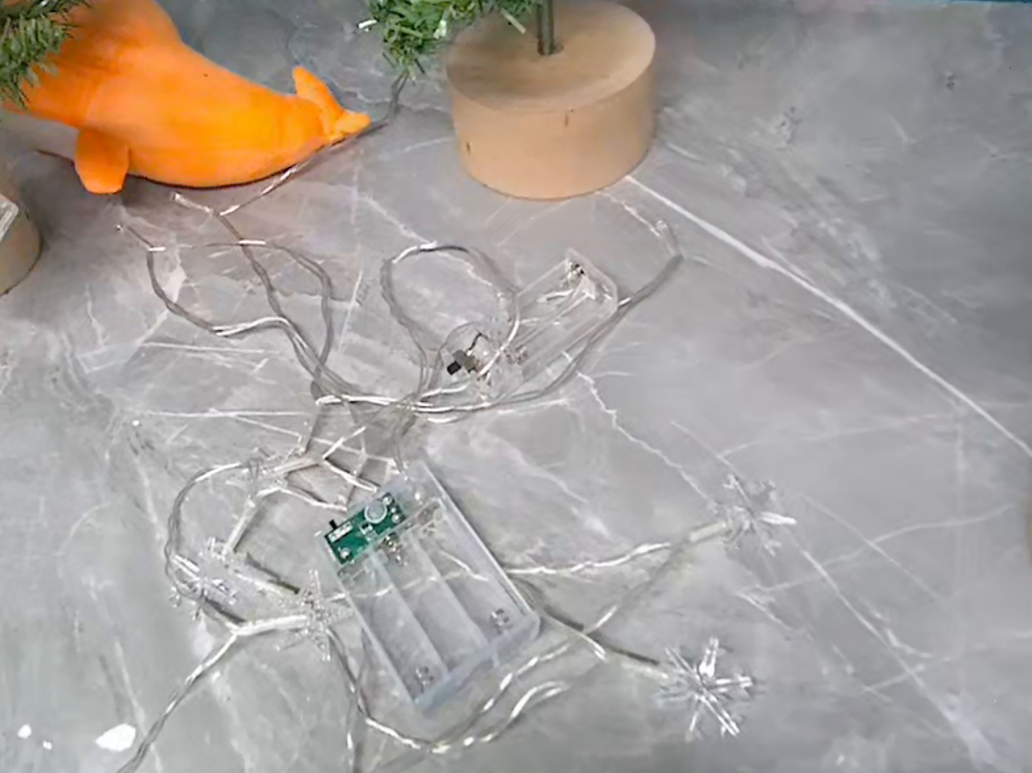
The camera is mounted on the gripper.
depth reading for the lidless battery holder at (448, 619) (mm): 320
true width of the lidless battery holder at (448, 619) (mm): 54
